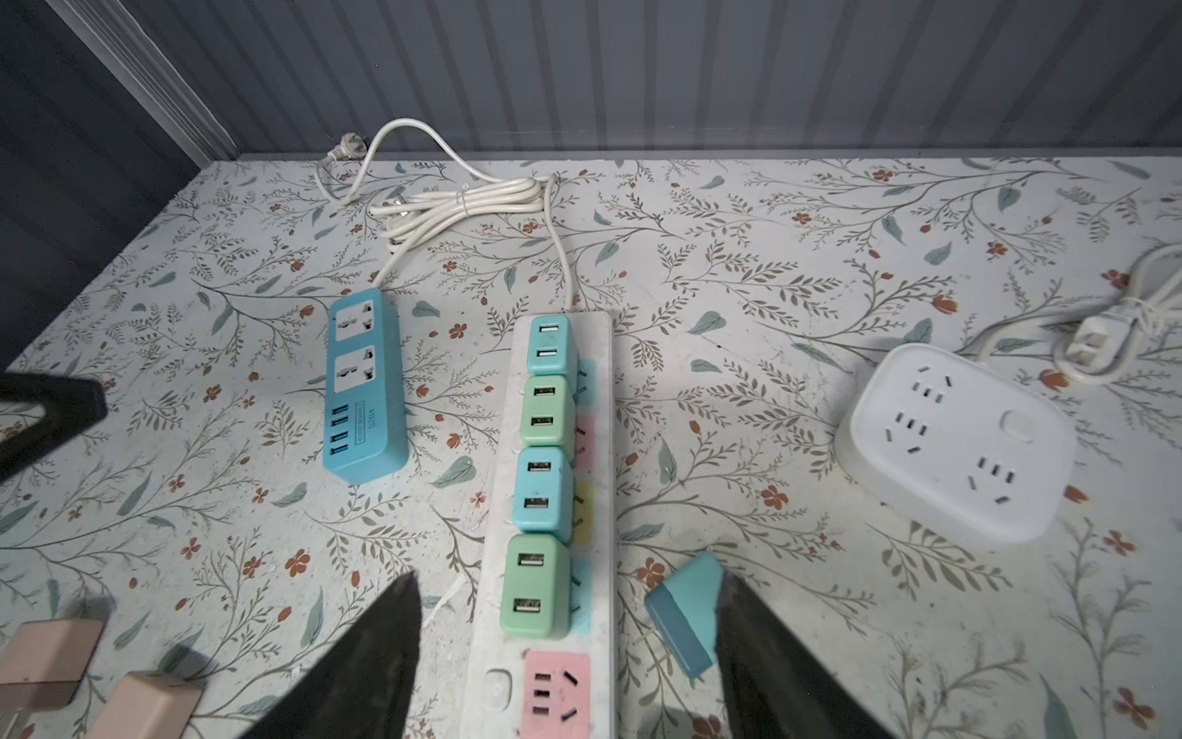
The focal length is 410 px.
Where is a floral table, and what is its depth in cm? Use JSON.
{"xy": [767, 268], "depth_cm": 35.8}
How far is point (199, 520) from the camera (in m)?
0.321
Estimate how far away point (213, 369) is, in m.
0.400
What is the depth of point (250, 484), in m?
0.330
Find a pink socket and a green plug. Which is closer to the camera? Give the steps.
Pink socket: pixel (554, 694), depth ~ 20.7 cm
Green plug: pixel (546, 410), depth ~ 23.6 cm
Compare the depths: 20.7 < 23.6
Closer: pink socket
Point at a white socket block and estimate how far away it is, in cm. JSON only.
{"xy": [959, 441], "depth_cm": 23.6}
